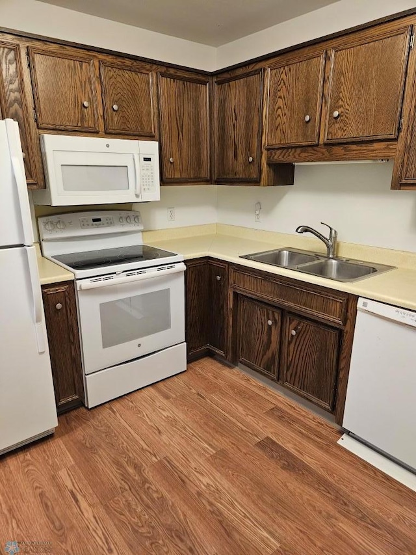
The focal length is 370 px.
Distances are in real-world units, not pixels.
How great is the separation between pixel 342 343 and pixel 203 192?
192 cm

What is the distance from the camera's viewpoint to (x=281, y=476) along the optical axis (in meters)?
1.78

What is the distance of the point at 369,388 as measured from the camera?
183 centimetres

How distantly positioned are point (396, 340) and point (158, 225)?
2.01 metres

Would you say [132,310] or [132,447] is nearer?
[132,447]

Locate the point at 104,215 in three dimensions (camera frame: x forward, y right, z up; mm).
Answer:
(2643, -745, 451)

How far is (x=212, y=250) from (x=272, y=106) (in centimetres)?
105

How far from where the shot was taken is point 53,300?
2.03 meters

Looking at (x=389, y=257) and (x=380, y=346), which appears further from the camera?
(x=389, y=257)

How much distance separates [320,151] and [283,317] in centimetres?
102

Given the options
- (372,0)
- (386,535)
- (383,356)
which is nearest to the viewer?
(386,535)

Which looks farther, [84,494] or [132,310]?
[132,310]

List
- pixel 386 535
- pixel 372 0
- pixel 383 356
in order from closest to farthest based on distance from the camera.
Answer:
pixel 386 535 → pixel 383 356 → pixel 372 0

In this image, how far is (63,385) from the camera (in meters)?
2.18

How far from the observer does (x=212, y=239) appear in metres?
3.16

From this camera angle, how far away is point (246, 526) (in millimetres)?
1531

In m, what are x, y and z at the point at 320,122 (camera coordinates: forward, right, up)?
(2.13, 0.66, 0.90)

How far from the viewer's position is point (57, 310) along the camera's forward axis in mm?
2051

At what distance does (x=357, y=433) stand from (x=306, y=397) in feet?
1.13

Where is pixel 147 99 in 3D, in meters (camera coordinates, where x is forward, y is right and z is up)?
(2.48, -0.41, 1.21)

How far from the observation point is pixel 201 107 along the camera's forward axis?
278cm

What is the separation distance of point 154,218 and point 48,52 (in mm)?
1319

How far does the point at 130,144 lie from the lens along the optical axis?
7.86 ft
